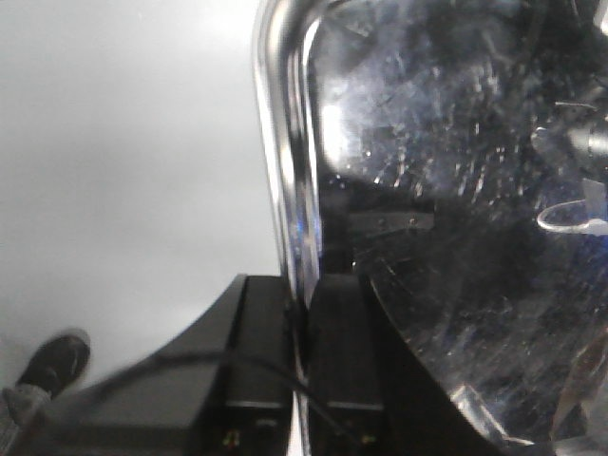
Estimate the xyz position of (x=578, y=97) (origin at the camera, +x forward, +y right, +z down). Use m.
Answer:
(0.137, 0.083, -0.032)

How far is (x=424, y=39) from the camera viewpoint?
12.7 centimetres

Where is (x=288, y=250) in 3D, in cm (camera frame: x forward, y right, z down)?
(12.8, -0.1, 1.2)

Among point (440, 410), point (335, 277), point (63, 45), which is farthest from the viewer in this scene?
point (63, 45)

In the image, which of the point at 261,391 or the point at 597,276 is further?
the point at 597,276

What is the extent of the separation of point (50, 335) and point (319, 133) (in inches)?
42.47

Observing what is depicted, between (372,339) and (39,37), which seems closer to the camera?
(372,339)

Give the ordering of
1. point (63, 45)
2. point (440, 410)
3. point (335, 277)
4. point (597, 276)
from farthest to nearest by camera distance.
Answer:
point (63, 45), point (597, 276), point (335, 277), point (440, 410)

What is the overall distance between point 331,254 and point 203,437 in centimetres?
8.5

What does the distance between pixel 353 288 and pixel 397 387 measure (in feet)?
0.122

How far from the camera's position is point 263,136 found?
123 millimetres

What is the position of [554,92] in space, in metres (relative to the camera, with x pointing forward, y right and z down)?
(0.136, 0.076, -0.033)

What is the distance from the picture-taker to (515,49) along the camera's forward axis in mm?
130

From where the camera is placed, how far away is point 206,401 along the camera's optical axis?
0.223 ft

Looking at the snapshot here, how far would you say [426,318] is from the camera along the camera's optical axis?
162 mm

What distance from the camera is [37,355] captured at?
3.721 ft

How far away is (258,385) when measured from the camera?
0.082 meters

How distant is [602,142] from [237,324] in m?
0.122

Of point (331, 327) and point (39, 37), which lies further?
point (39, 37)

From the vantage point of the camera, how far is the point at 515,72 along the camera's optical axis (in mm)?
133

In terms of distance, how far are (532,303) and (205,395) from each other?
13.4 cm

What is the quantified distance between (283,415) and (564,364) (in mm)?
138

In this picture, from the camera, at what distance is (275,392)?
0.082 metres
